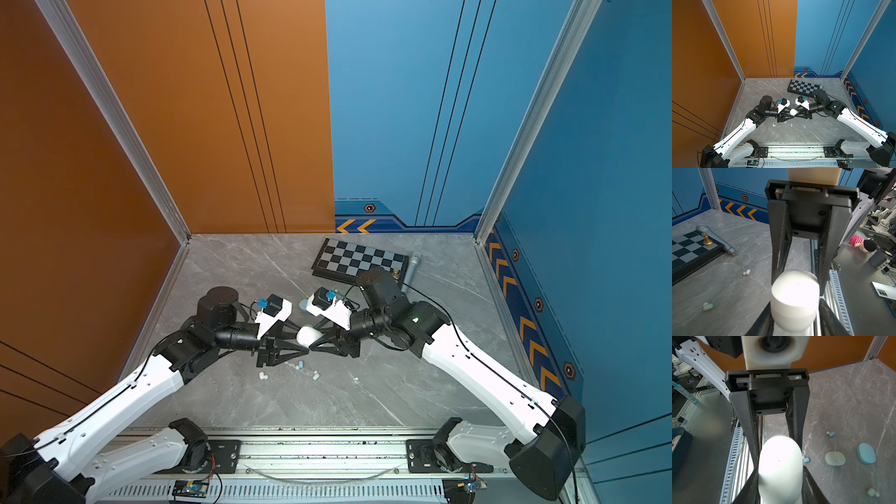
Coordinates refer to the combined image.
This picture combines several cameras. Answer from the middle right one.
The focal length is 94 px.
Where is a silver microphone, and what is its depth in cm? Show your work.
Location: (716, 238)
Edge pixels: (697, 225), (736, 253)
Span in the image = √((736 − 697)² + (253 − 225)²) = 48 px
Real span ≈ 23.1 cm
Depth = focal length × real span ÷ span in the image = 94 × 23.1 ÷ 48 = 45.2 cm
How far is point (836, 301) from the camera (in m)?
0.388
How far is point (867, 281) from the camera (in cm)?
51.6
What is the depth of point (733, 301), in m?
0.305
